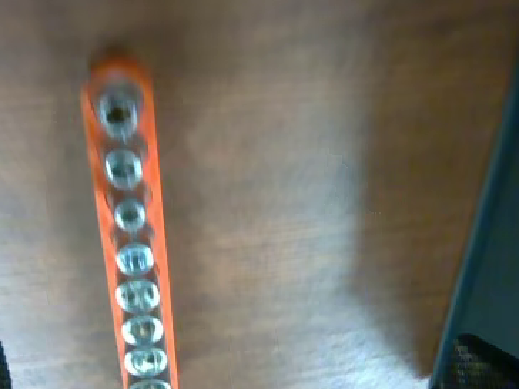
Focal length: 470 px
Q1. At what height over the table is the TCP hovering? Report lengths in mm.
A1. approximately 51 mm

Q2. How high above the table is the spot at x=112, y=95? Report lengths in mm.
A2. approximately 17 mm

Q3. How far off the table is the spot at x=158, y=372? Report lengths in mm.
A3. approximately 20 mm

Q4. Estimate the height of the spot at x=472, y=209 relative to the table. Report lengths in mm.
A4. approximately 0 mm

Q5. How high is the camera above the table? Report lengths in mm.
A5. approximately 115 mm

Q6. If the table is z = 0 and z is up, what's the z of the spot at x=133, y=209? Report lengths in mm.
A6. approximately 19 mm

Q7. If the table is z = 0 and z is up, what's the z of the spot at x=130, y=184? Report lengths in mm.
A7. approximately 19 mm

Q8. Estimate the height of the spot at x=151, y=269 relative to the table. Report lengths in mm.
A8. approximately 19 mm

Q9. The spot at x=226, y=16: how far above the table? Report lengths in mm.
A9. approximately 0 mm

